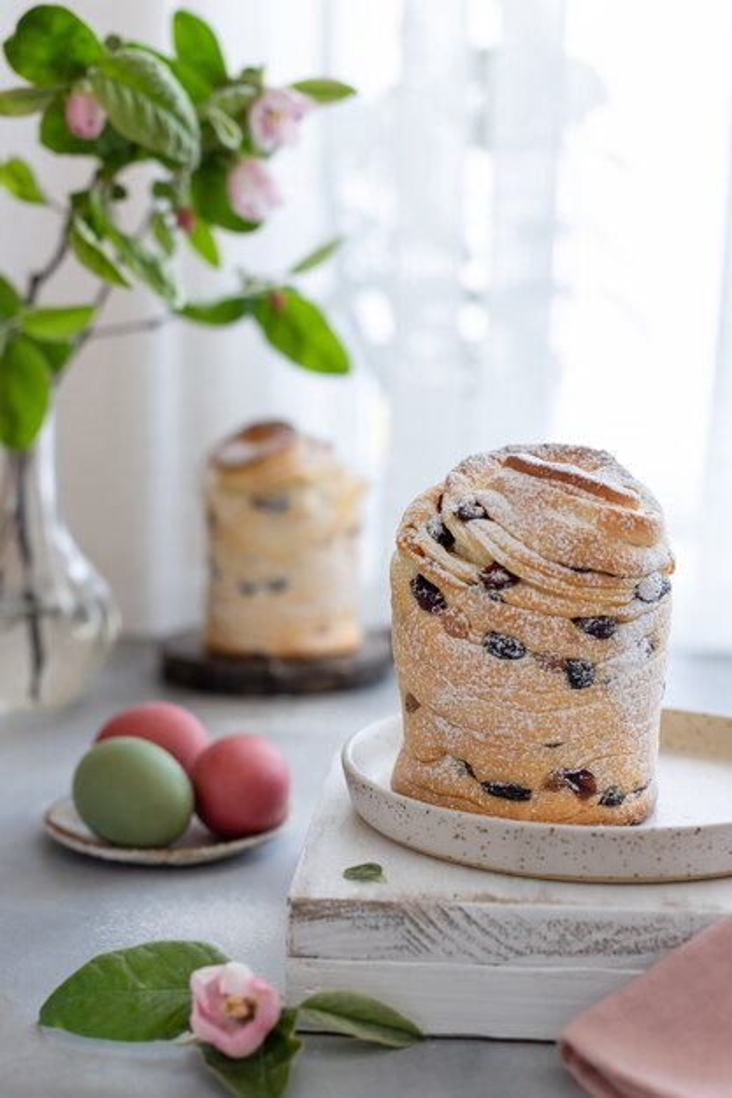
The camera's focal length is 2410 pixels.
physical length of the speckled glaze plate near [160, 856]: 113 mm
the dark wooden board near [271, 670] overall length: 144 mm
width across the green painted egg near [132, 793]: 50 mm
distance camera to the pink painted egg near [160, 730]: 1198 mm
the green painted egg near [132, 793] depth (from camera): 1131 mm
